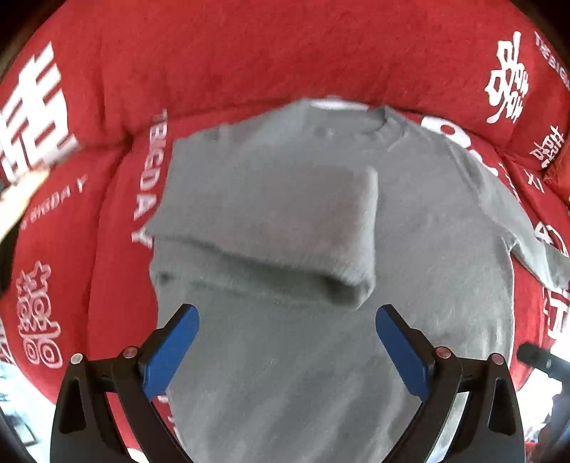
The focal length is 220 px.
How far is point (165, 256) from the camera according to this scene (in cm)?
16.6

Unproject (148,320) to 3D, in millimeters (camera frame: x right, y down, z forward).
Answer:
(-132, 74, 170)

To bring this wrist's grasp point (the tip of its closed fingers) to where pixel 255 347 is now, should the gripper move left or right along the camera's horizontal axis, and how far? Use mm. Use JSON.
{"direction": "left", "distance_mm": 25}

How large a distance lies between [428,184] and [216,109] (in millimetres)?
290

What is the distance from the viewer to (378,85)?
0.217 metres

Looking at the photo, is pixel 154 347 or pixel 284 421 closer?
pixel 154 347

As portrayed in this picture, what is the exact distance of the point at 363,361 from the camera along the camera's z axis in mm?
154

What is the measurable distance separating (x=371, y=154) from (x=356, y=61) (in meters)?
0.120

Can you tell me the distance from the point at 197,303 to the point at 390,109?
333 mm

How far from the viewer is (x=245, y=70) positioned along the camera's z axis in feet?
0.634

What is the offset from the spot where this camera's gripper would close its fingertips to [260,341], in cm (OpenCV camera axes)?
(-2.0, 4.4, 3.0)

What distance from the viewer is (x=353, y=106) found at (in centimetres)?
26.2

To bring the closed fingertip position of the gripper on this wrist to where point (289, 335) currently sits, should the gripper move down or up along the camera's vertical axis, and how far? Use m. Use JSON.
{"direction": "down", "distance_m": 0.039}

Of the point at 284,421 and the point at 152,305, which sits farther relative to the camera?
the point at 152,305

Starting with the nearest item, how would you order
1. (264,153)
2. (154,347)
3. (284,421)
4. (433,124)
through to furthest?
(154,347) < (284,421) < (264,153) < (433,124)

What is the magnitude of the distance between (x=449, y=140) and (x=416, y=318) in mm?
273

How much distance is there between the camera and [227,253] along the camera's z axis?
171 mm

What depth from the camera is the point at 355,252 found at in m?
0.143

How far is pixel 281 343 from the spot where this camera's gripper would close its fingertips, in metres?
0.054

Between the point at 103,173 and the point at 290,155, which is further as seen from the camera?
the point at 103,173

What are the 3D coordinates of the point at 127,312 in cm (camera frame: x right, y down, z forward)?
(-16.4, 7.2, 17.4)

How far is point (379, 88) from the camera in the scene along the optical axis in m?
0.222

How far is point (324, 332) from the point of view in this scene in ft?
0.534

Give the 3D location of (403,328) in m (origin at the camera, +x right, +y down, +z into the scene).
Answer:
(0.050, 0.037, 0.080)

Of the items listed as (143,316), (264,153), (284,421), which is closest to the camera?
(284,421)

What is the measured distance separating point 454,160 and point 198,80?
0.355 metres

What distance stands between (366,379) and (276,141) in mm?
252
